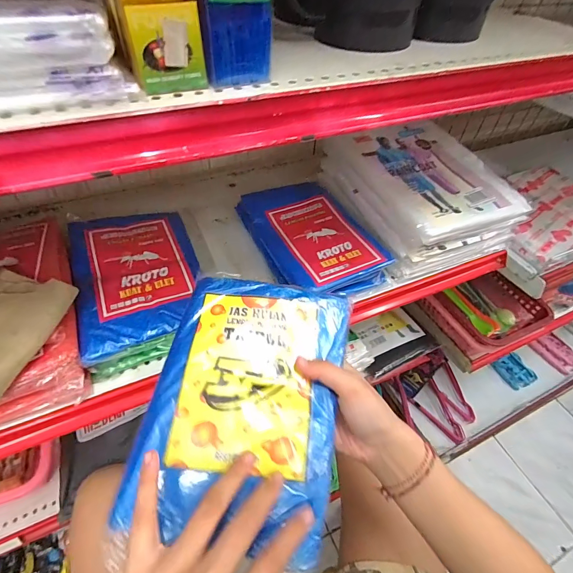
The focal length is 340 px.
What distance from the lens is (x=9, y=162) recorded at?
17.5 centimetres

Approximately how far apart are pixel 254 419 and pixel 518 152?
119.8 centimetres

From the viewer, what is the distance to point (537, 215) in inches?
24.31

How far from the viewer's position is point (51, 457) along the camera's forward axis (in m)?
0.531

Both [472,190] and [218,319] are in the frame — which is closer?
[218,319]

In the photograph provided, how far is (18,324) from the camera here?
28.3cm

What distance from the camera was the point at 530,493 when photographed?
1.012 m

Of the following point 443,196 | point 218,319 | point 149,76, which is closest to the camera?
point 149,76

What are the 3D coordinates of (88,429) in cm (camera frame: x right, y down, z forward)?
(-32.8, 23.8, 57.1)

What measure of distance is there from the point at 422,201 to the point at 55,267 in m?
0.428

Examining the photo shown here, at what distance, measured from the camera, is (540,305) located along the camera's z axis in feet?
2.311

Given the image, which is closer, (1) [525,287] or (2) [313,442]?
(2) [313,442]

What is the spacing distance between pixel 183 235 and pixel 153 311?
5.14 inches

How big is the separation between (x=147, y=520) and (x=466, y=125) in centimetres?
91.7

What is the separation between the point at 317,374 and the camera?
27.6cm

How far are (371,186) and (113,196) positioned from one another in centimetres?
41.5

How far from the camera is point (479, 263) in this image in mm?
510

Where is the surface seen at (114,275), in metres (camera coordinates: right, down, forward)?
(-0.185, -0.012, 0.371)

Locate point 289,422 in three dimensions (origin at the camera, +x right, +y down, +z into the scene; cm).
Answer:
(0.2, 10.6, 26.7)

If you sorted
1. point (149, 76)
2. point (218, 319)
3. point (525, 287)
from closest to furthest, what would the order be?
point (149, 76) < point (218, 319) < point (525, 287)

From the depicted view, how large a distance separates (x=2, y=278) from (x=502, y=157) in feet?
4.298

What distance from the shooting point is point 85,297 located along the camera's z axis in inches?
13.74

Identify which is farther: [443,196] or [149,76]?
[443,196]
